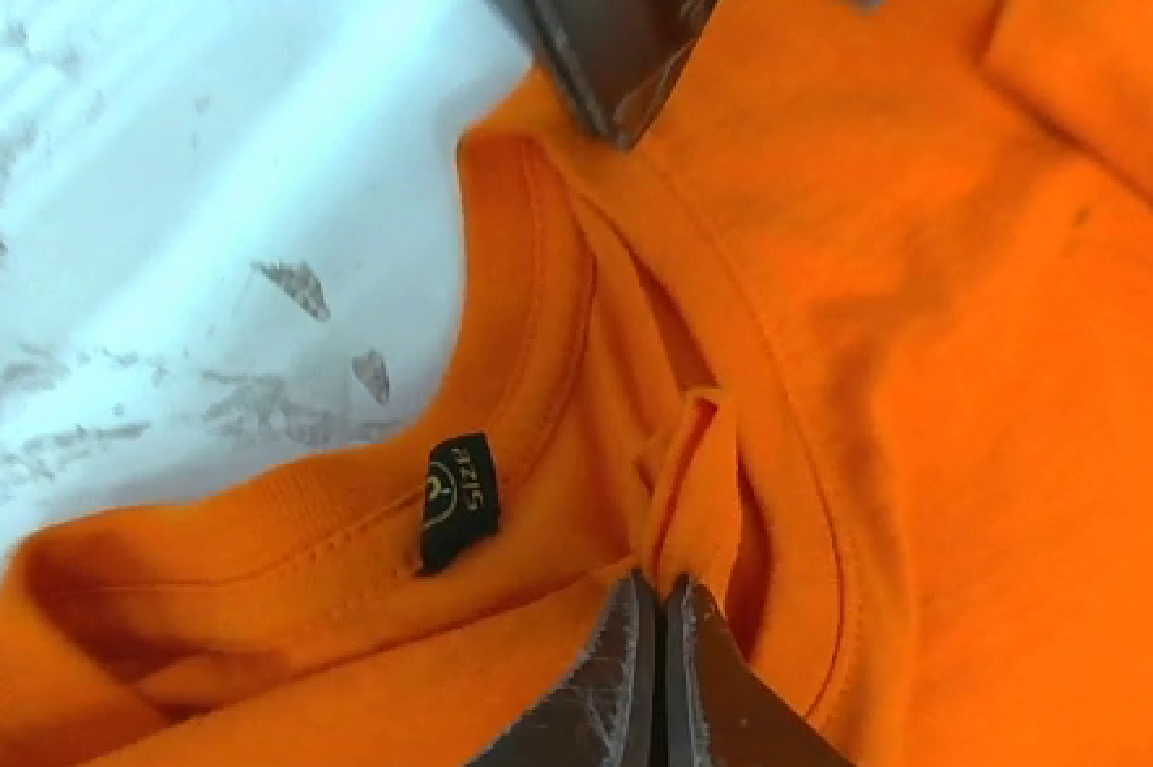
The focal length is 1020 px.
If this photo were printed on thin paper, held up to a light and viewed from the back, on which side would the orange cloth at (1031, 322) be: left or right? Left.
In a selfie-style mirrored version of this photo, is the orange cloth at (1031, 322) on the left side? Yes.
